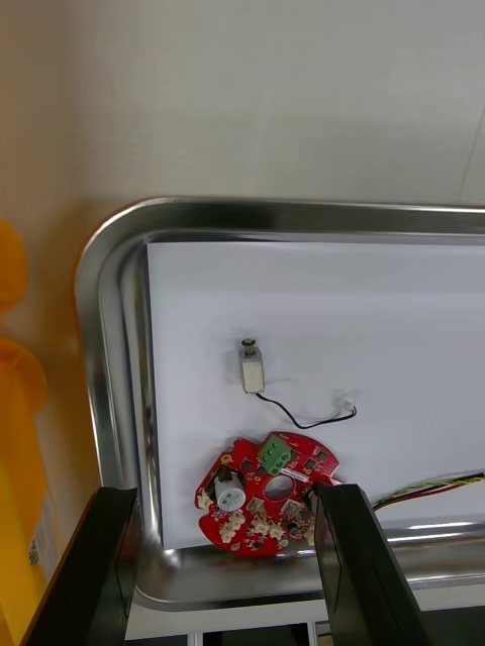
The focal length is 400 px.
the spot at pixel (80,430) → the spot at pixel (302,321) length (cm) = 13.3
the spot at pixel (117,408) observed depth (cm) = 18.1
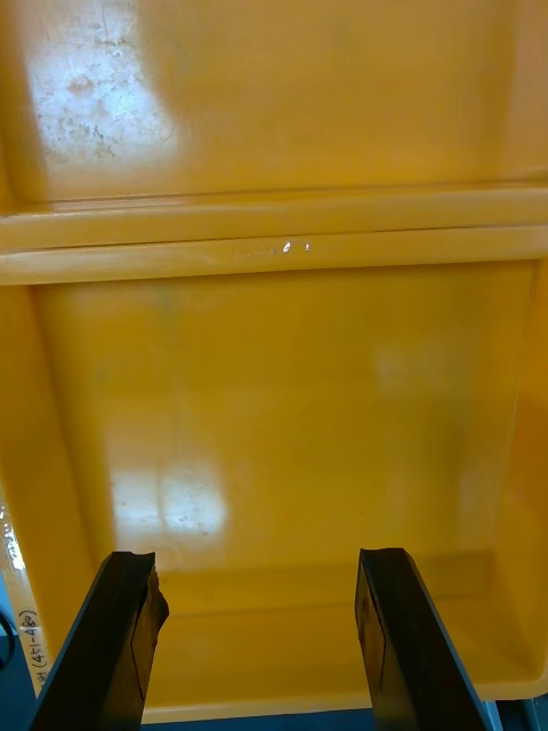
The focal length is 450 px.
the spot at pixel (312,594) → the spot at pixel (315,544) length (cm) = 4.8
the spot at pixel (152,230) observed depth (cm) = 19.3
